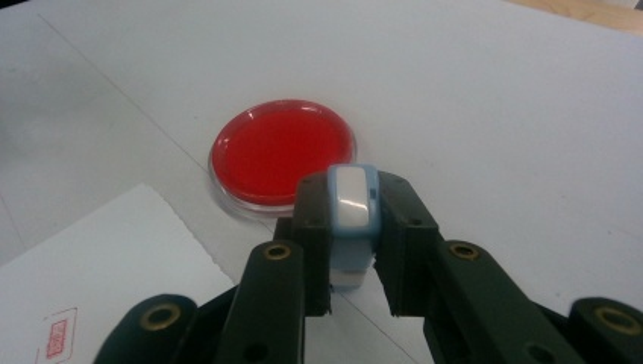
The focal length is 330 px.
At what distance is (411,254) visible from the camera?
0.075 metres

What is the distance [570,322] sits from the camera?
0.057 meters

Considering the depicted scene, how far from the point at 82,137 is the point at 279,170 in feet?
0.480

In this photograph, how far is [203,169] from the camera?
191mm

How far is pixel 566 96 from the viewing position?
8.25 inches

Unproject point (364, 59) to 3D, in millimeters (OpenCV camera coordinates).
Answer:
(33, -93, 251)

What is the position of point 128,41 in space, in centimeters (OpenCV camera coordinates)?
(-17.4, -12.6, 29.5)

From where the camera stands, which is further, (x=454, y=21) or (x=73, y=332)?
(x=454, y=21)

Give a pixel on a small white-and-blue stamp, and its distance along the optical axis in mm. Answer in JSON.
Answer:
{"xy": [352, 207], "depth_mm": 90}

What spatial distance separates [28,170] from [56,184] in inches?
1.08

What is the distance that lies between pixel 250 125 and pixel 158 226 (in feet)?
0.244

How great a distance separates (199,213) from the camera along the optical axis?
172mm

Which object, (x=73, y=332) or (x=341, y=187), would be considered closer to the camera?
(x=341, y=187)

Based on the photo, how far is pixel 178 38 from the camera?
0.958 feet

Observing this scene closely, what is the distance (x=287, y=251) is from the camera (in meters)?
0.071

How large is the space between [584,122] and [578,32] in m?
0.112

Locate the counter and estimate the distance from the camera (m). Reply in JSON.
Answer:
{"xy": [492, 99], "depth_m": 0.212}

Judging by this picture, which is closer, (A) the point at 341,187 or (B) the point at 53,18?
(A) the point at 341,187

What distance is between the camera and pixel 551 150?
0.596ft
